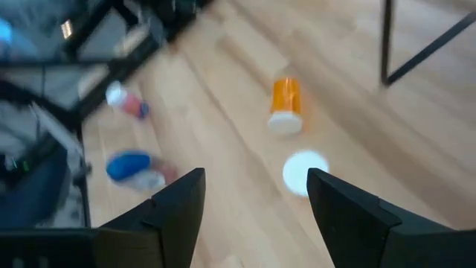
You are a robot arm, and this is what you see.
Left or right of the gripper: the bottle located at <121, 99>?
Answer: left
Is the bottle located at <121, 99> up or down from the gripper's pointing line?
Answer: down
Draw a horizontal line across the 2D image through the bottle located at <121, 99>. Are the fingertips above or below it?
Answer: below
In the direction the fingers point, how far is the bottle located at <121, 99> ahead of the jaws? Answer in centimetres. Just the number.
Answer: 35.2
